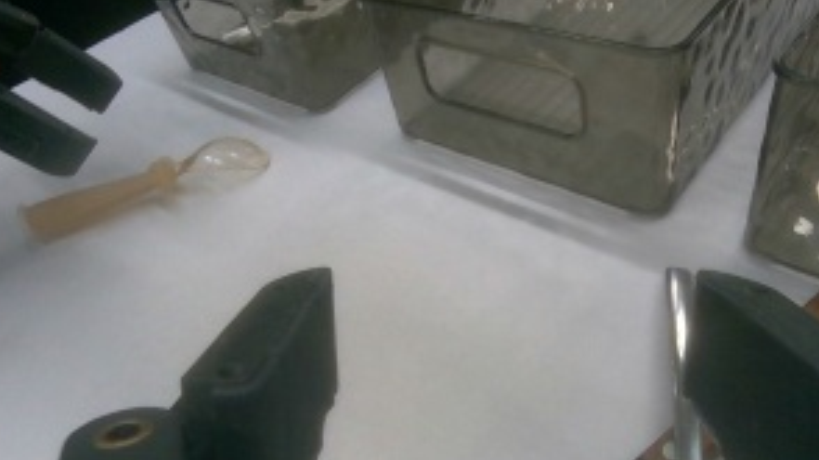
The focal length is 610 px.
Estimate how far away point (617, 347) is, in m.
0.213
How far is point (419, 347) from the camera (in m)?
0.228
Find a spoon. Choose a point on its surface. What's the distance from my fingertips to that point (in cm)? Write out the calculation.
Where the fingertips would meet: at (504, 303), depth: about 11.2 cm
Spoon: at (229, 160), depth: about 33.7 cm
Ahead = object depth - fingertip depth = 33.7 - 11.2 = 22.5 cm
Right of the fingertips: about -13.5 cm
Down from the fingertips: about -6.7 cm
Straight-line distance = sqrt(ahead^2 + right^2 + down^2) = sqrt(22.5^2 + (-13.5)^2 + (-6.7)^2) = 27.1 cm
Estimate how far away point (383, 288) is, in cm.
25.2
